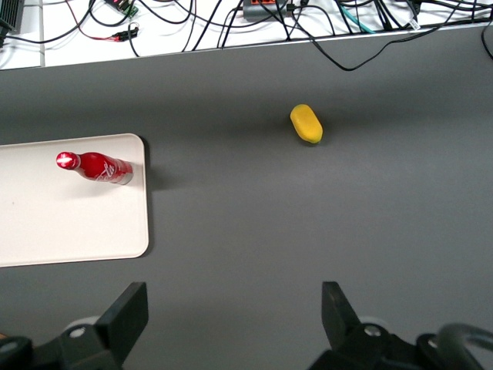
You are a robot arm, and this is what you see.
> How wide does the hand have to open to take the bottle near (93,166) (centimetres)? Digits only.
4.8
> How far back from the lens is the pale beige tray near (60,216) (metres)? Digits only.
0.647
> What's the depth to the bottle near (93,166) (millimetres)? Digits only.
512
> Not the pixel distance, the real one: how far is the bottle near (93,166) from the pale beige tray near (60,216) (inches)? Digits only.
8.8
